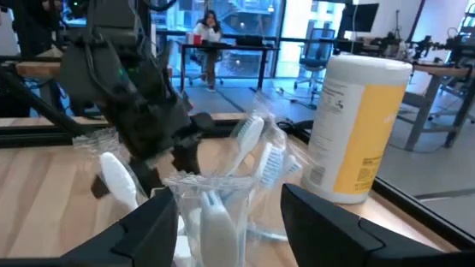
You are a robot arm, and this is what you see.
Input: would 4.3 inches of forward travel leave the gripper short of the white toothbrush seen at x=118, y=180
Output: No
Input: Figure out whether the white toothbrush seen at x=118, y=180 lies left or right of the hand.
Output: The answer is left.
